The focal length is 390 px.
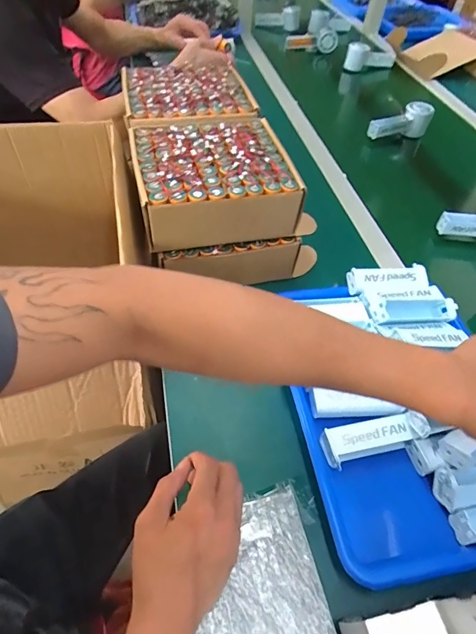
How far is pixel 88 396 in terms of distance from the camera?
1.475 ft

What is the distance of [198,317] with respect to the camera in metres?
0.250

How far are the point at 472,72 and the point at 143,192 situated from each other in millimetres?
1135

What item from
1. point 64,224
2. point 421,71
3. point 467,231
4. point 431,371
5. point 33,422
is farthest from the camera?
point 421,71

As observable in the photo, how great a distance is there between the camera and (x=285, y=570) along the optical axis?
14.07 inches

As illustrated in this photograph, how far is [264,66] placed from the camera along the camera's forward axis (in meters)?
1.062

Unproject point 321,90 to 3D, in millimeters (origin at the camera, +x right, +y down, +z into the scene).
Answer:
(301, -817, 1408)

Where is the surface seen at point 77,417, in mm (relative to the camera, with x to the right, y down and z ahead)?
(-188, 118, 456)

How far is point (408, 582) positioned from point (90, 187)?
755 mm

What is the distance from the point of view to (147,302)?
254 millimetres

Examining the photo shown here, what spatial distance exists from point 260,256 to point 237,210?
8.2 centimetres

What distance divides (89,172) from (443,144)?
1106 millimetres

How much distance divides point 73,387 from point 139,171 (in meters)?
0.269

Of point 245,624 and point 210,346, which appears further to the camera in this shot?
point 245,624

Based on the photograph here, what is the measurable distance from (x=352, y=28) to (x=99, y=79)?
0.924 m

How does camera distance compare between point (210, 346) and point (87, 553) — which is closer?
point (210, 346)

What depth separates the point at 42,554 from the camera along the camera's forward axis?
53.2 cm

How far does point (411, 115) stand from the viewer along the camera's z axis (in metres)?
0.851

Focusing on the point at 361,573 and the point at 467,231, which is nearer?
the point at 361,573

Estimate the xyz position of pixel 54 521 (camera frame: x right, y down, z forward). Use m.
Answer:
(-0.267, 0.298, 0.569)

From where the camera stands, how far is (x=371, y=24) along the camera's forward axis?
4.013 feet

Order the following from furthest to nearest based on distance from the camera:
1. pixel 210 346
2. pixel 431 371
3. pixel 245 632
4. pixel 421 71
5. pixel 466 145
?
pixel 466 145
pixel 421 71
pixel 245 632
pixel 431 371
pixel 210 346

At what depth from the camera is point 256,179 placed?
0.473 metres
